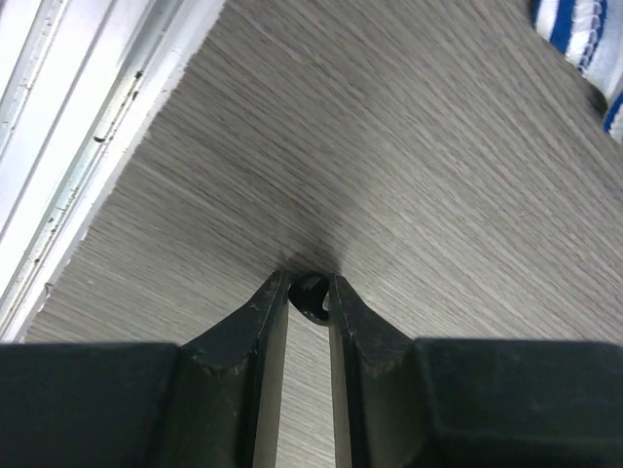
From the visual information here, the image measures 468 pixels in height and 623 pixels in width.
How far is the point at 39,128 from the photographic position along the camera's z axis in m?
0.119

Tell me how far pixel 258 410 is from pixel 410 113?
0.095m

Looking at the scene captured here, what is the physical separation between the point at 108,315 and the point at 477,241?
0.491 ft

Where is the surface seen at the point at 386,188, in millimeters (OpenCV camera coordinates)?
(26, -16, 132)

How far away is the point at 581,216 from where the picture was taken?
0.462ft

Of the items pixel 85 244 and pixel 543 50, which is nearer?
pixel 543 50

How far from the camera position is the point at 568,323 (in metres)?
0.168

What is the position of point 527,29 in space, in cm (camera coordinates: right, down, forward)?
(6.2, -5.9, 10.8)

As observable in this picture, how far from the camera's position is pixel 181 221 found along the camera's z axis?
0.135 m

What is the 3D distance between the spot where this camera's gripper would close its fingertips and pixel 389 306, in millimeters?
38

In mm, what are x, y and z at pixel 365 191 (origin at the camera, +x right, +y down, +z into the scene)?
(19, -15, 132)

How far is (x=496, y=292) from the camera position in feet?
0.517

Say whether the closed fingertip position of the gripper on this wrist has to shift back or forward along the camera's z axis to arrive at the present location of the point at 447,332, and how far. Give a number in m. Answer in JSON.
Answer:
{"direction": "forward", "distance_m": 0.019}

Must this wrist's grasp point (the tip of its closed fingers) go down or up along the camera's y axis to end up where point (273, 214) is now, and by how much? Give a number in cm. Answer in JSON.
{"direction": "up", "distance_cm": 2.4}

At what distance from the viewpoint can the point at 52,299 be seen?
0.150 m

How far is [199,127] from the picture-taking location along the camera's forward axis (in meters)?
0.119

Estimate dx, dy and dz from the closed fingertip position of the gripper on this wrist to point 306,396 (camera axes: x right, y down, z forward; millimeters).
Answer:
(-1, 62, 37)

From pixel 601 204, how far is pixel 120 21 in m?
0.170

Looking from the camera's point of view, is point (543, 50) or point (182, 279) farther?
point (182, 279)

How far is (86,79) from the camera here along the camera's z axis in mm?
112

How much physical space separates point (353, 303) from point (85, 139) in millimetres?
98

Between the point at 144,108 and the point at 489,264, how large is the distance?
0.136 metres

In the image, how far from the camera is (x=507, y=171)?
0.130 m

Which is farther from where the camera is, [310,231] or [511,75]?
[310,231]

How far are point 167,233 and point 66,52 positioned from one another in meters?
0.062
